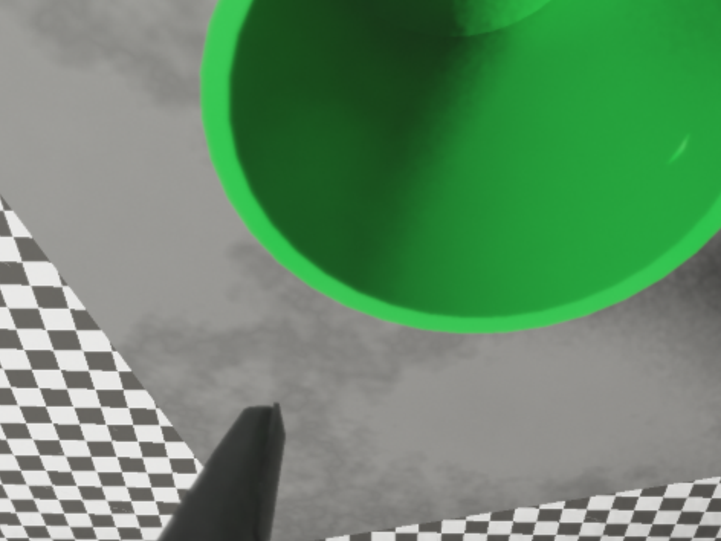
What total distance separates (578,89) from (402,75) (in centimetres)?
3.6

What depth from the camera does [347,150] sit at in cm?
13.4

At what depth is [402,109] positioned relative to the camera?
0.153 m

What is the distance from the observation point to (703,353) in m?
0.246

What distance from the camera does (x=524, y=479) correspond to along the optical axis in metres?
0.291

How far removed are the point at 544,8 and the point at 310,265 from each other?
0.095m

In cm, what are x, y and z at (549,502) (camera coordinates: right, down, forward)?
(6.9, 8.4, 30.0)

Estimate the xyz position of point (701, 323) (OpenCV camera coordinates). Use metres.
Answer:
(0.100, 0.015, 0.238)

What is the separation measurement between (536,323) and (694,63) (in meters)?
0.042

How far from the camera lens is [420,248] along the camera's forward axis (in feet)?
0.408

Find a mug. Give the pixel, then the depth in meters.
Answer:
(507, 101), 0.155 meters

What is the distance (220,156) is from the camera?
0.099m

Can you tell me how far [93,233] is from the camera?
0.741 ft

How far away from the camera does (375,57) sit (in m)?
0.163
